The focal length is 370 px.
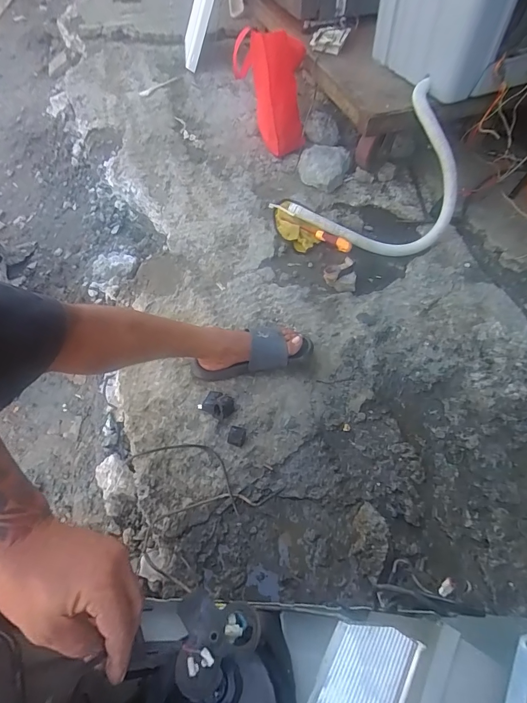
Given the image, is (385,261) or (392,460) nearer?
(392,460)

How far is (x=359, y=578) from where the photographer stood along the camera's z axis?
2.032ft

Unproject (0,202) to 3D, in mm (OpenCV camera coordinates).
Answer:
(-1120, -634, 1568)

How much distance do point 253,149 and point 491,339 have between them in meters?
1.005

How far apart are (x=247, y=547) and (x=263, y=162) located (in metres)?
1.169

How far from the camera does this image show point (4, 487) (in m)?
0.297

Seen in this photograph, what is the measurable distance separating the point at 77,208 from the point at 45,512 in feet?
4.664

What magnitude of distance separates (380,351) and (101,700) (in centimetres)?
75.2

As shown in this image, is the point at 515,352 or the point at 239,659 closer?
the point at 239,659

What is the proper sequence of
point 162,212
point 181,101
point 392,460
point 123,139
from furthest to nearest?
point 181,101 > point 123,139 > point 162,212 > point 392,460

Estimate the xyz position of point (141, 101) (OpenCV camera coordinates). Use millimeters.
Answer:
(-508, -1044, 1540)

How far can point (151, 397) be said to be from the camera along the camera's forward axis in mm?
798

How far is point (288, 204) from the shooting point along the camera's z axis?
44.18 inches

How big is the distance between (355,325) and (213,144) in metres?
0.936

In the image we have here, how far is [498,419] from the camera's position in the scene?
2.529ft

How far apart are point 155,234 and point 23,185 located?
811 mm

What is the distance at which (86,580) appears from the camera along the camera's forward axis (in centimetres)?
28.5

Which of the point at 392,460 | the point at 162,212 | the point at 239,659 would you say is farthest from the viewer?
the point at 162,212

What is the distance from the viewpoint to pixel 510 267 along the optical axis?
96.7 centimetres

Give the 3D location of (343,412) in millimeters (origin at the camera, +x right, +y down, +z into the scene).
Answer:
(171, 129, 785)

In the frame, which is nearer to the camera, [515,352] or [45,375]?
[515,352]

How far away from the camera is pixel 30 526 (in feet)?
0.985

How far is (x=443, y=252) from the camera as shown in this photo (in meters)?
1.024
